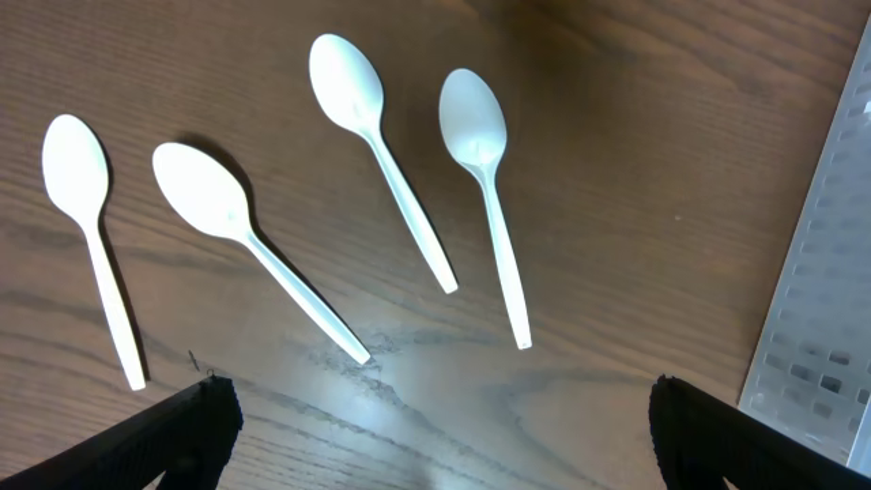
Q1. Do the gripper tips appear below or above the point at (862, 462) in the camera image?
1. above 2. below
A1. 1

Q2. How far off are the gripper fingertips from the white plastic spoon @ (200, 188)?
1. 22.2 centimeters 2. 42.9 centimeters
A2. 1

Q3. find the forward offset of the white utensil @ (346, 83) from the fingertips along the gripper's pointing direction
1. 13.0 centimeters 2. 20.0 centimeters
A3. 2

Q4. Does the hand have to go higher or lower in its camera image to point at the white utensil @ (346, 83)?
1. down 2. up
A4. 2

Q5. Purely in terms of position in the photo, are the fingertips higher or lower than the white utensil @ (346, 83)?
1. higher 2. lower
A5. 2

